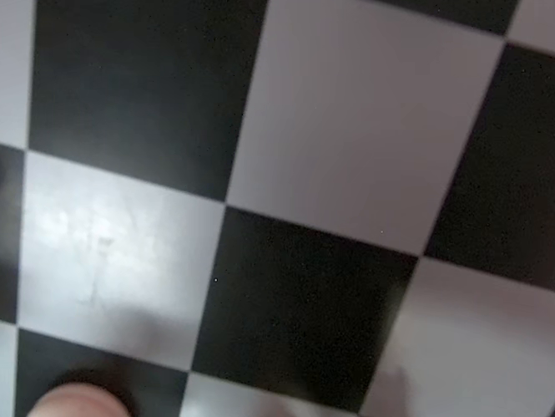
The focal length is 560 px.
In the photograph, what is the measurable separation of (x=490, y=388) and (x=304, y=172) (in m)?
0.049

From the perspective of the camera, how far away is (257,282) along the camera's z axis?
9.2 centimetres

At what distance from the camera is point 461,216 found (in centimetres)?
8.6

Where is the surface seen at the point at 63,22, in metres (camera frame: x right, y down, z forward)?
(-0.030, -0.024, 0.079)

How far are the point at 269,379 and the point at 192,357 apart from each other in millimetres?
14

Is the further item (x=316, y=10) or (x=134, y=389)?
(x=134, y=389)

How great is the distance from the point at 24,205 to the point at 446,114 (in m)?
0.066

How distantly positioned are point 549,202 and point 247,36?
0.163ft

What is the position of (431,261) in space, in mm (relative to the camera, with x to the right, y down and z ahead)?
(24, 8, 89)

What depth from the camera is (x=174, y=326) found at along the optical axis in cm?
9.6

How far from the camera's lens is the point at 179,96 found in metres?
0.081

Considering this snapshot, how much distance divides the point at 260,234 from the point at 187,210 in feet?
0.040

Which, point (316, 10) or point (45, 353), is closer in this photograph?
point (316, 10)

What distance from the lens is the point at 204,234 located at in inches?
3.51

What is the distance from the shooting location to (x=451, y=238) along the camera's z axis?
0.286ft

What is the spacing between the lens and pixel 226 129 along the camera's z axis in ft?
0.272

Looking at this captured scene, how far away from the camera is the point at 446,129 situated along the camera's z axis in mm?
81

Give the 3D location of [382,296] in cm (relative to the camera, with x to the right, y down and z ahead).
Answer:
(1.7, 1.4, 9.2)

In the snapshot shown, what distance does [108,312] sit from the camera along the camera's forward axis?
96 mm
